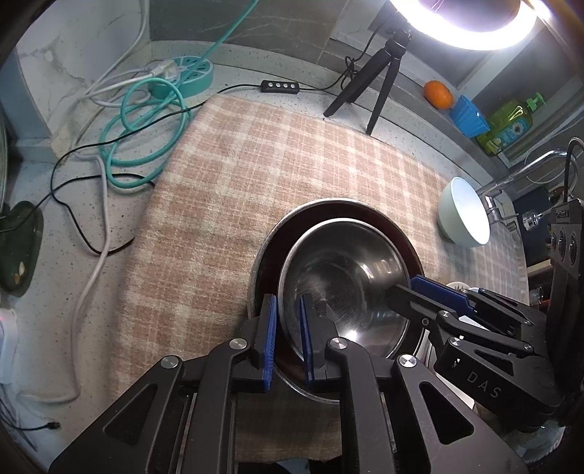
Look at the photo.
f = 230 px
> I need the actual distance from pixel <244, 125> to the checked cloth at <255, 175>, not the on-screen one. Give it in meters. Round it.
About 0.08 meters.
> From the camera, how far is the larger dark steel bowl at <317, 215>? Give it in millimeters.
Roughly 150 millimeters from the viewpoint.
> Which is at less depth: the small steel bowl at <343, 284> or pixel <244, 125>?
I'd say the small steel bowl at <343, 284>.
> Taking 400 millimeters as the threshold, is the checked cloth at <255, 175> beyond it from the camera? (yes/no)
no
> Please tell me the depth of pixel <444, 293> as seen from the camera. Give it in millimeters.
Somewhere near 136 millimeters.
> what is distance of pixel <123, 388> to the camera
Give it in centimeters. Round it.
13 centimeters from the camera.
